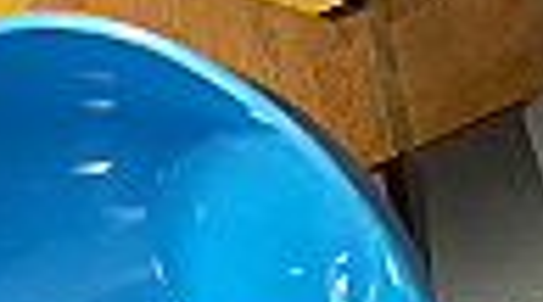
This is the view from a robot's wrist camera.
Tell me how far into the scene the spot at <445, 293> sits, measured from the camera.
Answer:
Approximately 562 mm.
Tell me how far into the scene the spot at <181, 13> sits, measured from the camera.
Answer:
Approximately 1433 mm.
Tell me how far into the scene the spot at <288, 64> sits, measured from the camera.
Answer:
Approximately 1121 mm.
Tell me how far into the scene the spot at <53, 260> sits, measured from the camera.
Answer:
Approximately 184 mm.
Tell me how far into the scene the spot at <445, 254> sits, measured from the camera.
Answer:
Approximately 575 mm.
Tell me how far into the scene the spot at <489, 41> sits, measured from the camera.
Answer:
Approximately 782 mm.
